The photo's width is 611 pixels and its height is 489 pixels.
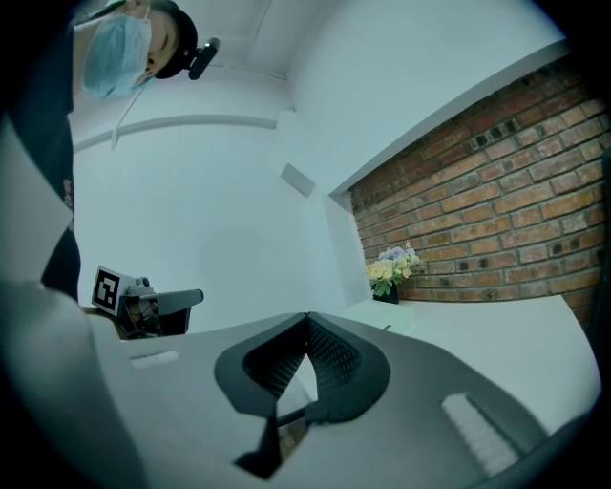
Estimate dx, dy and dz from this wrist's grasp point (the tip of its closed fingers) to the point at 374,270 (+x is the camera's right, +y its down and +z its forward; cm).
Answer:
(24.5, 4.8, 38.4)

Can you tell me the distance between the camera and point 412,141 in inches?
16.89

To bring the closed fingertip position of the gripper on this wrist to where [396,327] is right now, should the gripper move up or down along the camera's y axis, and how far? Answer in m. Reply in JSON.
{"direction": "down", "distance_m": 0.209}

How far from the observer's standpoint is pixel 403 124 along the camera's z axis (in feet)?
1.214

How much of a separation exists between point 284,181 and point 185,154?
0.665 metres

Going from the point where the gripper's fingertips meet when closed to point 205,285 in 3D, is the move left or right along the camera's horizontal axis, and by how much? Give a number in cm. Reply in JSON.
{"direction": "left", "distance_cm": 48.5}

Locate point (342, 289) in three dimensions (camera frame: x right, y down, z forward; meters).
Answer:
(0.180, 0.253, 0.746)

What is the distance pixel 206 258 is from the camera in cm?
62.0

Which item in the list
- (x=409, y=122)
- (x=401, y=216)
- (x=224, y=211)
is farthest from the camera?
(x=224, y=211)

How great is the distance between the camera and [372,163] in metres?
0.569

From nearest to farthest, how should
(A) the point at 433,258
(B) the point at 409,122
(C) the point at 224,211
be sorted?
(B) the point at 409,122 < (A) the point at 433,258 < (C) the point at 224,211

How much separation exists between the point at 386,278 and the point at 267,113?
52.16 inches

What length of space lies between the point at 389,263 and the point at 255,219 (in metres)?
0.692

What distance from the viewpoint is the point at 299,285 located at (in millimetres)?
795

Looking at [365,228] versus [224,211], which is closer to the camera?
[224,211]

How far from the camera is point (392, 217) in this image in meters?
0.641

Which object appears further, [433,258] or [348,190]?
[348,190]

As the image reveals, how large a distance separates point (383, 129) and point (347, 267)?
2.229 feet

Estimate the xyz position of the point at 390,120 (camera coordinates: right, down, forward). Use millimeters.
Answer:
(306, -456, 400)

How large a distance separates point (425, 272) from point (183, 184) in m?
1.279

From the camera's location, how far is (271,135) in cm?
93.1

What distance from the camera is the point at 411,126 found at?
34.9 cm

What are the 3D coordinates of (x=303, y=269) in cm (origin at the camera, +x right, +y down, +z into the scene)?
(-3.2, 15.6, 82.4)

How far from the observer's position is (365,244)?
2.686ft

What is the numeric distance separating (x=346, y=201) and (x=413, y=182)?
1.363 feet

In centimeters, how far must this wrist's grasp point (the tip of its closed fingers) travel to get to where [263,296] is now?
67.4

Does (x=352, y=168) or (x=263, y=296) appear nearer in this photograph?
(x=352, y=168)
